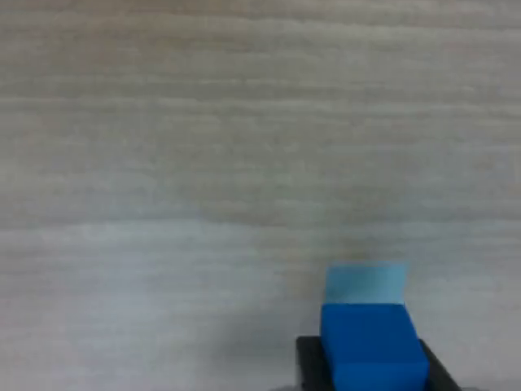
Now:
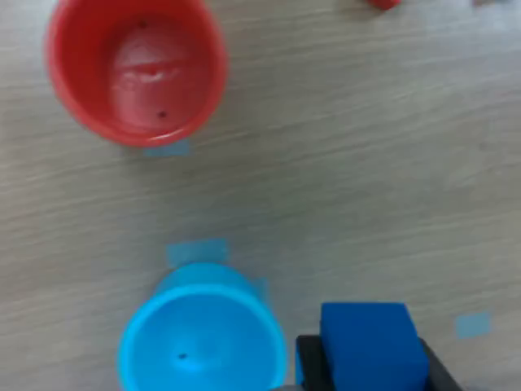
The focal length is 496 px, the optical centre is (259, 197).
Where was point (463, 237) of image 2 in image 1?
[406, 74]
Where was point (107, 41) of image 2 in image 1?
out of view
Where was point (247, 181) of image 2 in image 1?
out of view
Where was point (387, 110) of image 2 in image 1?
out of view
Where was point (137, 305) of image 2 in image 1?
out of view
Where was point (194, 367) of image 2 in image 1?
out of view
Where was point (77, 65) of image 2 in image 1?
out of view
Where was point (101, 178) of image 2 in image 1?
out of view
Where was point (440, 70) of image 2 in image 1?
out of view
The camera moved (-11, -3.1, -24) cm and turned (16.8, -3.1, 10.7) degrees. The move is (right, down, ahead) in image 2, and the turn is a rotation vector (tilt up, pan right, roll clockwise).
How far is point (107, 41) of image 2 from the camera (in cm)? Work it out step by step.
In image 1: out of view, so can't triangulate
Estimated depth ≈ 32.8 cm
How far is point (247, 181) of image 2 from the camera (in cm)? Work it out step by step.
In image 1: out of view, so can't triangulate
Estimated depth ≈ 36.0 cm
